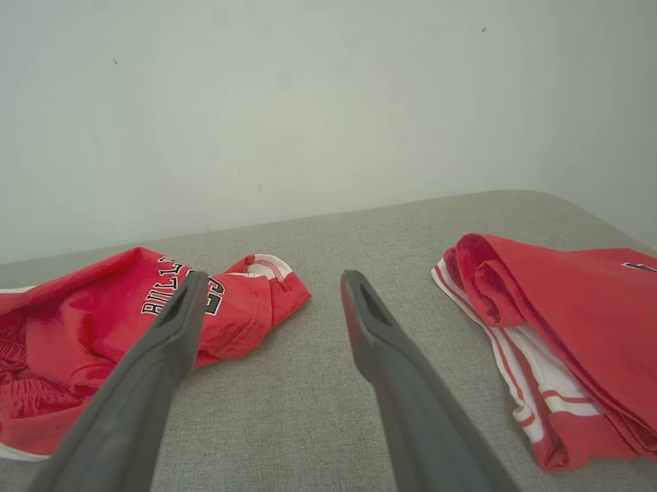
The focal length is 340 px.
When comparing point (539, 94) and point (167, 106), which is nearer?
point (167, 106)

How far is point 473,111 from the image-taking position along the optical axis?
56.8cm

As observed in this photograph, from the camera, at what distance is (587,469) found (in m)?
0.192

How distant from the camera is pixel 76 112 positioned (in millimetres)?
489

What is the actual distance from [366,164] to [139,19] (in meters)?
0.413

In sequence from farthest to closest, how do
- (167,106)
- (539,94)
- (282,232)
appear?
(539,94) → (167,106) → (282,232)

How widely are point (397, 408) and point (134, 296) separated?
23.2 cm

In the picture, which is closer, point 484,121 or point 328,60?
point 328,60

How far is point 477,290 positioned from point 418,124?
383 millimetres

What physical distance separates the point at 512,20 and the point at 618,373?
0.517 meters

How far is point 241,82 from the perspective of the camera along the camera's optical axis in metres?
0.501

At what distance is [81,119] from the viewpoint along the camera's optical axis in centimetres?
49.6

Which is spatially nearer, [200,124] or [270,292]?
[270,292]

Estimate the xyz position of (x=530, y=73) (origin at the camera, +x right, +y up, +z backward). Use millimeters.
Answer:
(311, 268, -549)

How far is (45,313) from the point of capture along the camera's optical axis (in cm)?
23.5

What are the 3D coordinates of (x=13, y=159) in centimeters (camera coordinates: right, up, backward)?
(-55.2, 15.3, -51.1)

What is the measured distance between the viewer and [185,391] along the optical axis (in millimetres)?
231

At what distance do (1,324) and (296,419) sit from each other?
9.63 inches

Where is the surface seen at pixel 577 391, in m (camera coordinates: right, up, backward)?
(0.143, -0.084, -0.208)

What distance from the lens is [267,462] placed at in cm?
19.6

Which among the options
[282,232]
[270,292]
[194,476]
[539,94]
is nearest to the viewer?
[194,476]

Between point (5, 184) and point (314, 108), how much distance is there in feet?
1.885

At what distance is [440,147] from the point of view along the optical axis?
0.592m
